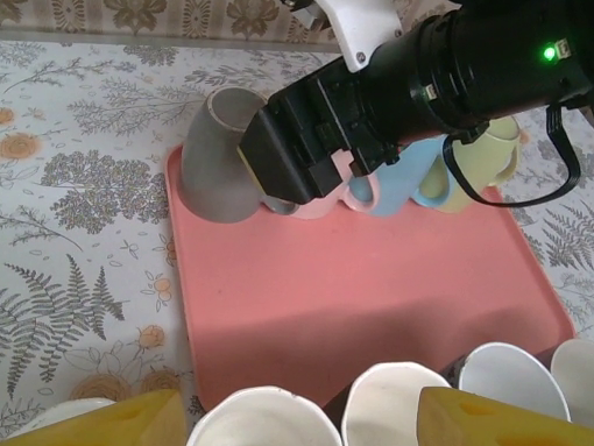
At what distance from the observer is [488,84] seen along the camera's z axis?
20.1 cm

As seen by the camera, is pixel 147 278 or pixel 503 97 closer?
pixel 503 97

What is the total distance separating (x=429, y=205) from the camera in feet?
1.586

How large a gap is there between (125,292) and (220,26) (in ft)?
1.248

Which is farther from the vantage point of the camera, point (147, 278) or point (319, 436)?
point (147, 278)

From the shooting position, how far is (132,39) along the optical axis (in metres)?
0.537

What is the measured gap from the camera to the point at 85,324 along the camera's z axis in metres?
0.330

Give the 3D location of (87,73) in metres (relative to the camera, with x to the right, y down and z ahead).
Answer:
(-0.215, -0.153, 0.469)

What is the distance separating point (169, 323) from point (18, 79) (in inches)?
11.40

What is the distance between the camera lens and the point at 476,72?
0.201 m

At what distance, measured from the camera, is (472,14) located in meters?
0.200

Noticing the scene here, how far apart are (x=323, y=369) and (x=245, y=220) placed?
0.151 meters

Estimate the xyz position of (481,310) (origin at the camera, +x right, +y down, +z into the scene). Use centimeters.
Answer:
(18.3, 8.7, 44.6)

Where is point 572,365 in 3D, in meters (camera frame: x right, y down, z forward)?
(0.225, 0.116, 0.365)

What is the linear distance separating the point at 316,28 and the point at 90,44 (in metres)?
0.345

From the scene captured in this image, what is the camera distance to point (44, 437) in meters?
0.069

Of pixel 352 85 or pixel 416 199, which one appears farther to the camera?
pixel 416 199

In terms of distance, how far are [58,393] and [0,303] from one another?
3.17 inches

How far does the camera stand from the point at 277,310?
380 mm

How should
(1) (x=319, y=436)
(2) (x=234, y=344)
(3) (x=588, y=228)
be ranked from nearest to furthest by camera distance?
(1) (x=319, y=436), (2) (x=234, y=344), (3) (x=588, y=228)

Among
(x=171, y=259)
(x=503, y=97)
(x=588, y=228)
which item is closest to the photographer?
(x=503, y=97)

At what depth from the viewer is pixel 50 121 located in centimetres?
42.3
